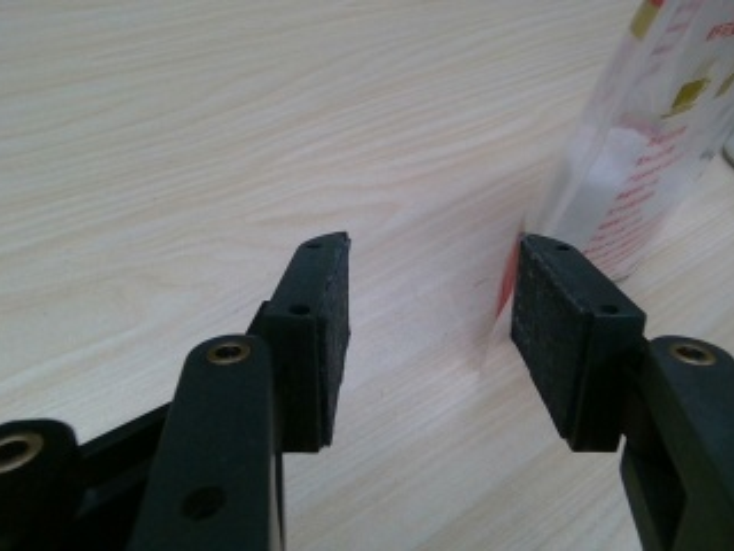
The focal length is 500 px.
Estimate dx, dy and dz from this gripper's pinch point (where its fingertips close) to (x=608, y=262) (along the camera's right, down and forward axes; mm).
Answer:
(72, 0, 61)

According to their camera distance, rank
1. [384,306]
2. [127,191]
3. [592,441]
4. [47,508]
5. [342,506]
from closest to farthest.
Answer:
[47,508] → [592,441] → [342,506] → [384,306] → [127,191]

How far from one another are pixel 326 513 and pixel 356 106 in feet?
0.735

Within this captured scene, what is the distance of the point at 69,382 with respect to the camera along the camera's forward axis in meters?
0.187

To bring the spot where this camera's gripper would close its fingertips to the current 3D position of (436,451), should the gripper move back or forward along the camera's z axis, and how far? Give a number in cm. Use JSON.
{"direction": "forward", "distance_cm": 7.2}

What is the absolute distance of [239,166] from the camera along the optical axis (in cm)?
26.0

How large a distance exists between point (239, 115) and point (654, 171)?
0.737 feet

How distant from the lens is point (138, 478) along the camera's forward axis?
68 millimetres

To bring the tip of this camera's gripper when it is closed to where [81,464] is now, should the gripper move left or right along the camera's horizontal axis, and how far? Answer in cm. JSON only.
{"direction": "left", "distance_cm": 4.8}

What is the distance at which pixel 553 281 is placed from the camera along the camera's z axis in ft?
0.295

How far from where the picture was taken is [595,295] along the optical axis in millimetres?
83

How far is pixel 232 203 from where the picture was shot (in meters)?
0.244

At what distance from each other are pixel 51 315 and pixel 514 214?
0.212 metres

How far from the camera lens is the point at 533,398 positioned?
19.4 cm

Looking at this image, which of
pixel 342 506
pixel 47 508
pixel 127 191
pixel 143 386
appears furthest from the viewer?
pixel 127 191

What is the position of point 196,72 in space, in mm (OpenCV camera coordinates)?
(-102, -122, 306)

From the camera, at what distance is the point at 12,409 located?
7.07 inches

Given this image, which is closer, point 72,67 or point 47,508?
point 47,508

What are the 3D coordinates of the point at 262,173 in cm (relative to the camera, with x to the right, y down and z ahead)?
(-5.3, -5.2, 25.8)

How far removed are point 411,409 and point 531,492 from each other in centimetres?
5.1

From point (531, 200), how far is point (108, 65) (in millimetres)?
257

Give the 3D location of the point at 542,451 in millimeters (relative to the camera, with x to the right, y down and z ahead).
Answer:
(66, 66, 181)

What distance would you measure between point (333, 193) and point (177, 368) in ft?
0.368

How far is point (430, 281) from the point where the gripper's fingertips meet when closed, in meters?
0.120

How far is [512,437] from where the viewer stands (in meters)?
0.184

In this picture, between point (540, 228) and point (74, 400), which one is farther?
point (74, 400)

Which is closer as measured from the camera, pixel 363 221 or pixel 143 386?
pixel 143 386
